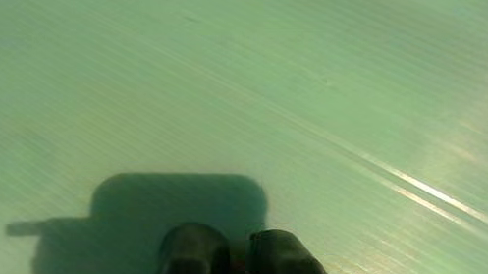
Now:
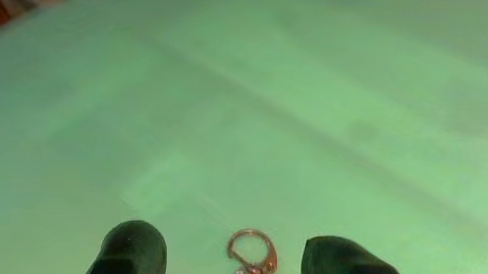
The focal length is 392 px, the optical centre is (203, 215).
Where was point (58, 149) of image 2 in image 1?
out of view
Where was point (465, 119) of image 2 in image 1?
out of view
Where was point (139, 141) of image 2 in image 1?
out of view
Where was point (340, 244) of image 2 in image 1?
on the gripper
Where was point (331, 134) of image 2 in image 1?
out of view
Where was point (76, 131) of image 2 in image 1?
out of view
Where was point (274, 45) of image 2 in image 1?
out of view
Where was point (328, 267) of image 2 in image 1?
on the gripper
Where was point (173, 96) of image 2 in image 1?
out of view
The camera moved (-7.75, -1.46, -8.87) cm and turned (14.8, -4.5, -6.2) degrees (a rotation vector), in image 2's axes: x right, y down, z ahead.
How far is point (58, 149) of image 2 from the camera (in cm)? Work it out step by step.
In image 1: out of view, so can't triangulate
Depth: about 25.5 cm
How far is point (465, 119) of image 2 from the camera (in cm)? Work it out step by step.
In image 1: out of view, so can't triangulate
Depth: about 24.2 cm
